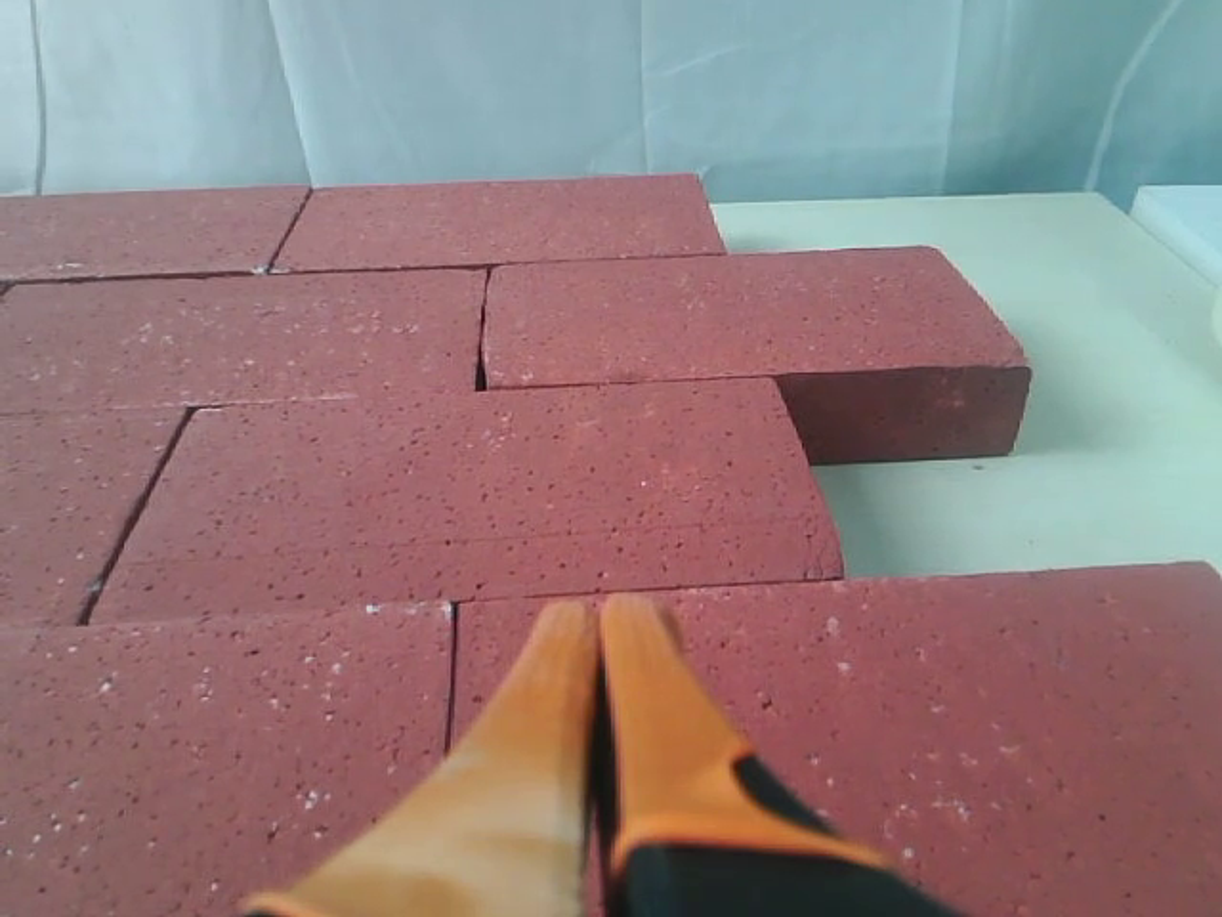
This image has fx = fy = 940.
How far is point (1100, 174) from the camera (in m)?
0.677
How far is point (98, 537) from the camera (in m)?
0.320
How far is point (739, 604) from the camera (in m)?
0.286
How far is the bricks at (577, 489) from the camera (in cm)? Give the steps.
Real span ≈ 23.4 cm
Endpoints: (145, 515), (812, 475)
Span in pixels = √((812 − 145)² + (515 − 475)²) = 668 px
Depth = focal length × real span / span in pixels = 940 × 23.4 / 668 = 32.9 cm
